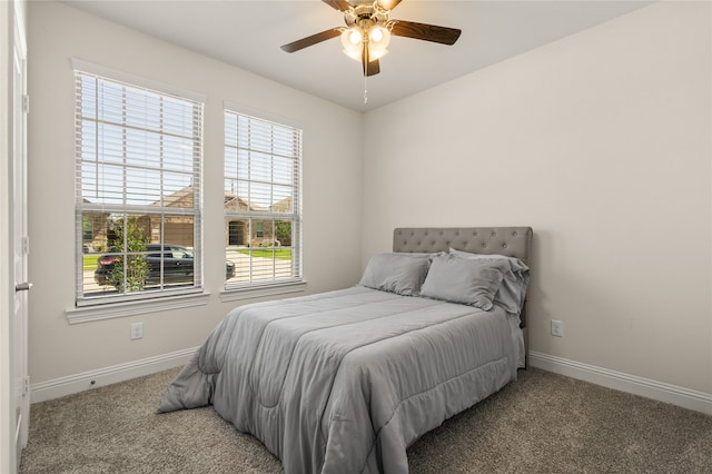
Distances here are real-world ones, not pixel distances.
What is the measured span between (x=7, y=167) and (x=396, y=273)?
8.51 ft

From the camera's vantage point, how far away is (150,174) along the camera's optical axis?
3016mm

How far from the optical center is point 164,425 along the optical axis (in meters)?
2.16

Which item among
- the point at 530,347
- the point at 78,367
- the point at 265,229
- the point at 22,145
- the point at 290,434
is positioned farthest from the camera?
the point at 265,229

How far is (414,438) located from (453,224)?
2367 mm

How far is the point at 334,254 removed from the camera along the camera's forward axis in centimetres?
437

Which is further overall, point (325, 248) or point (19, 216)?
point (325, 248)

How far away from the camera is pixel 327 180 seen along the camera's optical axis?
429cm

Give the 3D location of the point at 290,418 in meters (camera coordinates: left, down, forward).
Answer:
(0.30, 0.84, 1.67)

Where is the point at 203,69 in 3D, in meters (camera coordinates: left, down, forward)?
(1.37, -1.50, 3.25)

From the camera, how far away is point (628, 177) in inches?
104

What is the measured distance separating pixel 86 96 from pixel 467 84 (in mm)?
3258

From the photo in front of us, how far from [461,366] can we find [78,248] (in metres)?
2.78

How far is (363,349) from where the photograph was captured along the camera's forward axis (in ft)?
5.66

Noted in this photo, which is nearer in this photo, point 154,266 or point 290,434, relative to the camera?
point 290,434

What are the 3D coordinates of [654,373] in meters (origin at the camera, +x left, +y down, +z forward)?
(-2.10, 0.96, 2.55)

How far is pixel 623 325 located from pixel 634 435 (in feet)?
2.86

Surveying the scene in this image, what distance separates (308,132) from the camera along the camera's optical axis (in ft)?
13.4

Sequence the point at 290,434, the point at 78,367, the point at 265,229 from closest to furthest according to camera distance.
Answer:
the point at 290,434
the point at 78,367
the point at 265,229

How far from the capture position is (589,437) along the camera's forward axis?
2053mm

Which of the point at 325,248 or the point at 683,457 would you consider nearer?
the point at 683,457

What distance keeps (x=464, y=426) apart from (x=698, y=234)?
197 cm

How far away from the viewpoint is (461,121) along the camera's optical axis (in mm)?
3643
